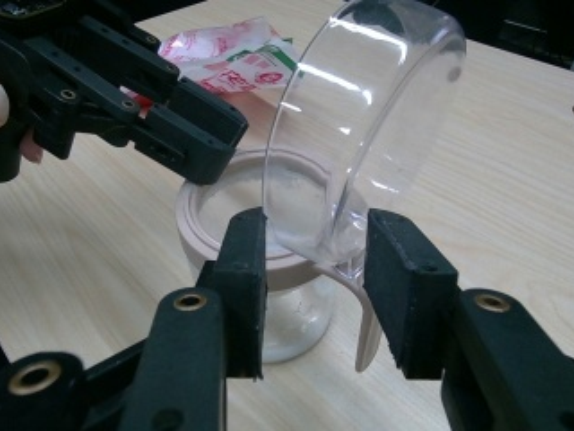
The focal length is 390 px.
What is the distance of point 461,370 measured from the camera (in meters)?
0.071

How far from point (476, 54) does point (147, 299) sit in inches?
18.87

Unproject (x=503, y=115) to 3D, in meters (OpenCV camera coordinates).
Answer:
(0.218, -0.101, 0.394)

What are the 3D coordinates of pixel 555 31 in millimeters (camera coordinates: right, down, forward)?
(1178, -809, 1715)

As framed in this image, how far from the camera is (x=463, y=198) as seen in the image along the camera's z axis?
31.1 centimetres

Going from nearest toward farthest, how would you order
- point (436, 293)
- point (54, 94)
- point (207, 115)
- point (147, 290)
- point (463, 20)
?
point (436, 293) < point (54, 94) < point (207, 115) < point (147, 290) < point (463, 20)

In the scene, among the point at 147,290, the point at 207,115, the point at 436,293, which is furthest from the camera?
the point at 147,290

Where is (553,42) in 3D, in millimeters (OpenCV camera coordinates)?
(1188, -773, 1740)

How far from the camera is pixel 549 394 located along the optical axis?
5.1 centimetres

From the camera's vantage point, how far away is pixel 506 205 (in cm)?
30.5

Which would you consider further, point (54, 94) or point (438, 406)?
point (438, 406)

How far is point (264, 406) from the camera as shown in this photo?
0.663 ft

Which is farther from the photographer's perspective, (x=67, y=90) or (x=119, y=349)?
(x=119, y=349)

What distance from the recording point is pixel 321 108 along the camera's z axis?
94mm

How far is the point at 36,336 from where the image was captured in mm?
226

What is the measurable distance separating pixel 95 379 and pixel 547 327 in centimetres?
26.0

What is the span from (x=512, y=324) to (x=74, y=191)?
1.065 ft

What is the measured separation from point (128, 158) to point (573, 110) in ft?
1.466

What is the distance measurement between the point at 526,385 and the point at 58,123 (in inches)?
7.06

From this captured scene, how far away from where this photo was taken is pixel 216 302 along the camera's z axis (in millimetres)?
69

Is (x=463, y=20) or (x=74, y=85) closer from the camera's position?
(x=74, y=85)

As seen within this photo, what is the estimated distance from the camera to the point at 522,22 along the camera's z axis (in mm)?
1827

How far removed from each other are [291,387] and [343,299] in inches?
2.52
